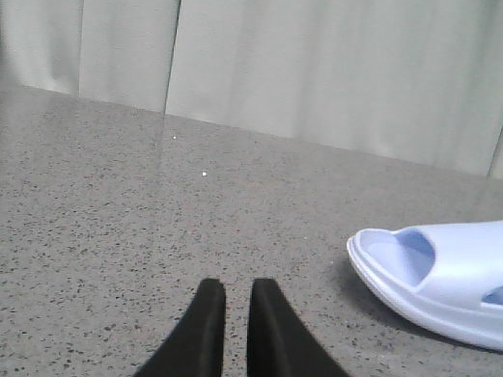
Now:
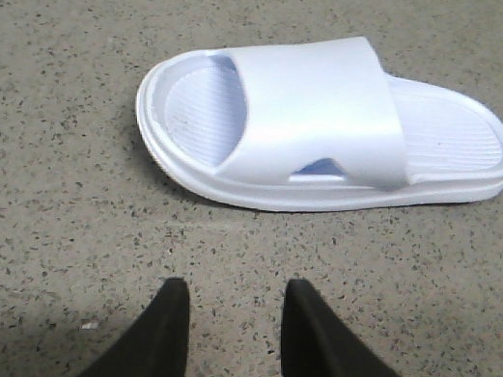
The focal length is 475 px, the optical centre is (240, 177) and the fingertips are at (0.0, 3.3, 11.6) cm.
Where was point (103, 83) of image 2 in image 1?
[315, 253]
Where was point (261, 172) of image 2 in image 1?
[455, 292]
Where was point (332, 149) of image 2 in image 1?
out of view
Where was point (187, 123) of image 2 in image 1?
[386, 264]
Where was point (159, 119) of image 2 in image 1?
[367, 251]
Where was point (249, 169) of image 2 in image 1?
[444, 288]
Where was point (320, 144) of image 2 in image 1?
out of view
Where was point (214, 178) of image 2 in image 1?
[415, 296]
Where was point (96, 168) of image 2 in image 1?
[316, 295]
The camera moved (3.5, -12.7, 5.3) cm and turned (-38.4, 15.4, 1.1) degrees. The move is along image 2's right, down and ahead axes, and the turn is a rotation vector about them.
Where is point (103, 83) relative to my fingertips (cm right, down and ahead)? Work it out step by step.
Same point in image 1: (315, 253)
Lens distortion: small
Corrected for the turn = (315, 253) rotated by (38.4, -15.4, -1.1) degrees = (181, -92)
Disparity in y = -92 - 83 = -175 px
Pixels from centre = -92 - 177 = -269 px
Depth = (focal length × move down - pixels from centre × move ahead) / disparity = (475 × (-12.7) - (-269) × 5.3) / (-175) = (-6032.5 - (-1425.7)) / (-175) = -4606.8 / (-175) = 26.3 cm
Right of the camera = (x - centre x) × depth / focal length = (103 - 240) × 26.3 / 475 = -7.6 cm
Down from the camera = (y - centre y) × depth / focal length = (83 - 177) × 26.3 / 475 = -5.2 cm
Offset = (right, down, depth) - fingertips = (-7.6, -5.2, 26.3) - (0.0, 3.3, 11.6) = (-7.6, -8.5, 14.7) cm
Between the fingers? no
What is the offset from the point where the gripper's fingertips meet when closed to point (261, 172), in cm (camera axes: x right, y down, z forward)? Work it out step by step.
Same point in image 1: (455, 292)
Lens distortion: small
Corrected for the turn = (455, 292) rotated by (38.4, -15.4, -1.1) degrees = (319, -43)
Disparity in y = -43 - 172 = -215 px
Pixels from centre = -43 - 177 = -220 px
Depth = (focal length × move down - pixels from centre × move ahead) / disparity = (475 × (-12.7) - (-220) × 5.3) / (-215) = (-6032.5 - (-1166)) / (-215) = -4866.5 / (-215) = 22.6 cm
Right of the camera = (x - centre x) × depth / focal length = (261 - 240) × 22.6 / 475 = 1.0 cm
Down from the camera = (y - centre y) × depth / focal length = (172 - 177) × 22.6 / 475 = -0.2 cm
Offset = (right, down, depth) - fingertips = (1.0, -0.2, 22.6) - (0.0, 3.3, 11.6) = (1.0, -3.5, 11.0) cm
Between the fingers? no
